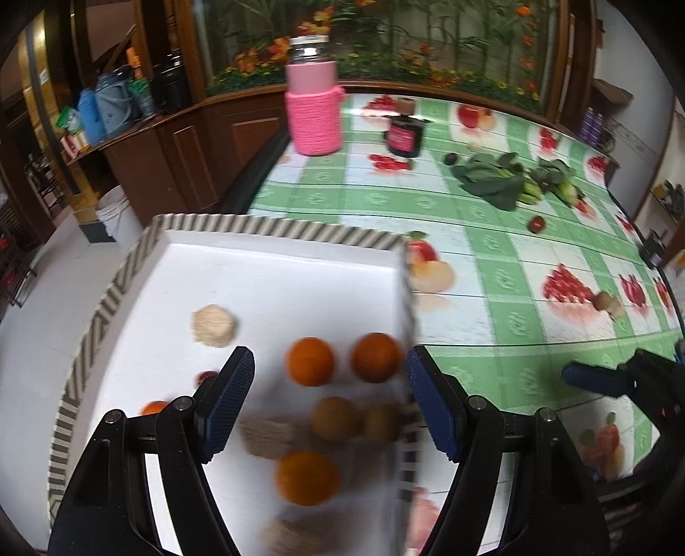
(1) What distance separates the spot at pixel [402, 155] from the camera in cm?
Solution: 36.0 centimeters
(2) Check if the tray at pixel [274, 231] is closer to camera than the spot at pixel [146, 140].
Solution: yes
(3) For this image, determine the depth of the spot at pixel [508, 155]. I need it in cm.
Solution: 32.4 centimeters
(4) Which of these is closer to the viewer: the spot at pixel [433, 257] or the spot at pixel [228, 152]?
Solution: the spot at pixel [433, 257]
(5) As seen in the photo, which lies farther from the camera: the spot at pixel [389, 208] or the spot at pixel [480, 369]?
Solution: the spot at pixel [389, 208]
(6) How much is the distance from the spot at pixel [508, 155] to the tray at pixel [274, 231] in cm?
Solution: 39.5 centimeters
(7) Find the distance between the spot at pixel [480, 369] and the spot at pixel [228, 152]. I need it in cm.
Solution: 139.2 centimeters
